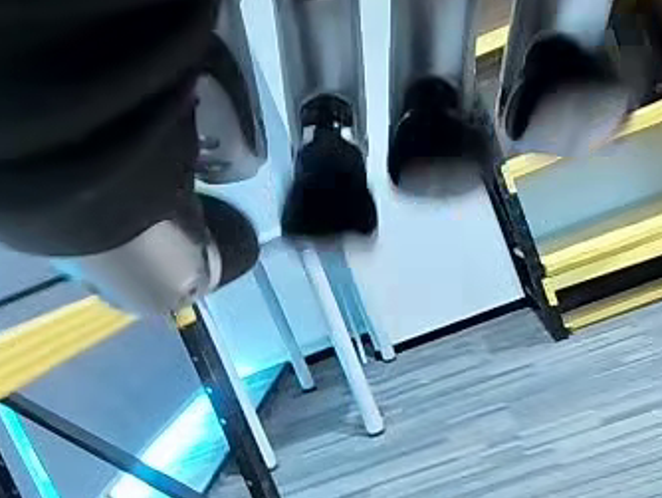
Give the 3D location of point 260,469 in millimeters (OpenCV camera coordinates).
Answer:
(-98, 310, 877)

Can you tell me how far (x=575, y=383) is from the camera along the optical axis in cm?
139.3

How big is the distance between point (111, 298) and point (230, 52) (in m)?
0.051

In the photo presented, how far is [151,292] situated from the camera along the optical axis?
0.356 feet

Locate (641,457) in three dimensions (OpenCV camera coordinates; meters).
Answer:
(0.544, 0.365, 1.032)

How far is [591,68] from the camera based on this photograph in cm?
10.8

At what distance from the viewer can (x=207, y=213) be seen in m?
0.119

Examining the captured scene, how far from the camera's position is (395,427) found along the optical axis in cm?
157.7

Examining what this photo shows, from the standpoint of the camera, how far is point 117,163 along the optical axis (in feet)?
0.223

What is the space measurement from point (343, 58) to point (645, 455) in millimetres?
1141

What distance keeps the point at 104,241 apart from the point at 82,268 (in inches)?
0.40

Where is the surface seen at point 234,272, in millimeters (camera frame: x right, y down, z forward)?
(-21, 5, 135)

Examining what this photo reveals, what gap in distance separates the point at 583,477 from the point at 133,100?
1172mm

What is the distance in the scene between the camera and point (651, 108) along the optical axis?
5.167ft

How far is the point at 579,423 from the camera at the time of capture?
3.994ft

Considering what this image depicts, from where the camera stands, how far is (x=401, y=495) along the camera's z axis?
1.247 metres
